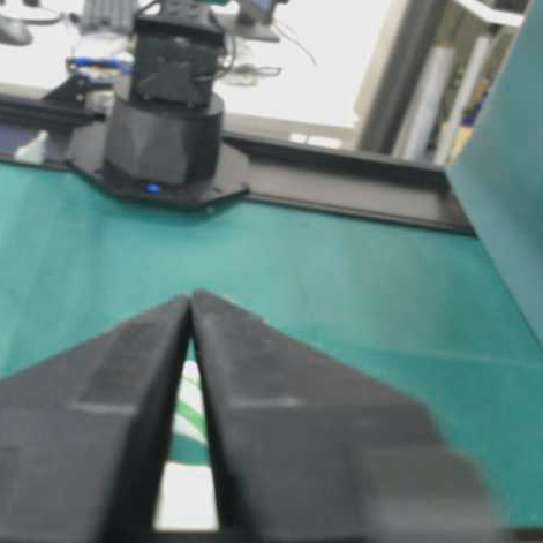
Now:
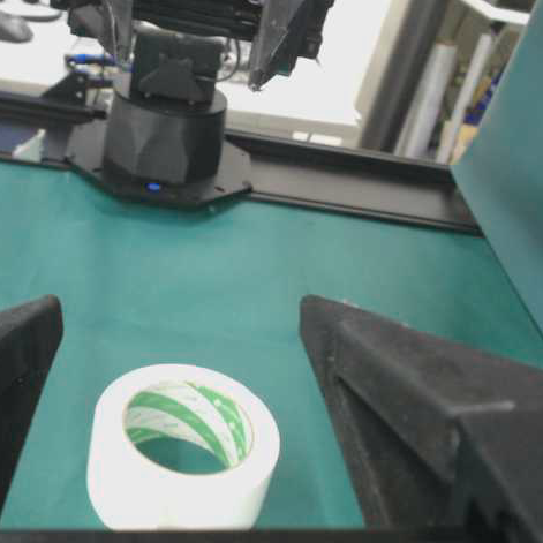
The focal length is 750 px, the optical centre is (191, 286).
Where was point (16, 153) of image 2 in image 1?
[18, 155]
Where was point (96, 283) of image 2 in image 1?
[96, 282]
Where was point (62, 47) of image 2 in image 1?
[63, 51]
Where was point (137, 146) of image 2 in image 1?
[137, 148]
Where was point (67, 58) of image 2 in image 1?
[68, 61]
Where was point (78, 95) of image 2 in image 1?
[79, 97]
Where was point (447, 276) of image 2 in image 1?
[441, 275]
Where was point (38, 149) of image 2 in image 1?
[39, 151]
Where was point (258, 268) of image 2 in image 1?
[256, 267]
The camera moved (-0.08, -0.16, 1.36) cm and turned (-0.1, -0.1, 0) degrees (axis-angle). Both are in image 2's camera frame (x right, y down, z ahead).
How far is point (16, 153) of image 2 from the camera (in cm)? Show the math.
In image 1: (18, 155)
Lens distortion: small
With the camera's turn undone = (18, 155) rotated by (0.1, 0.1, 0) degrees = (19, 154)
Shift in x = 19 - 16 = 3 px, too small to triangulate
Depth by eye ≈ 77.9 cm
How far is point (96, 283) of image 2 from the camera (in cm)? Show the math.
In image 1: (96, 282)
Lens distortion: small
With the camera's turn undone = (96, 282) rotated by (0.1, 0.1, 0) degrees = (97, 281)
Shift in y = 281 - 283 = -2 px, too small to triangulate
Depth by eye ≈ 62.3 cm
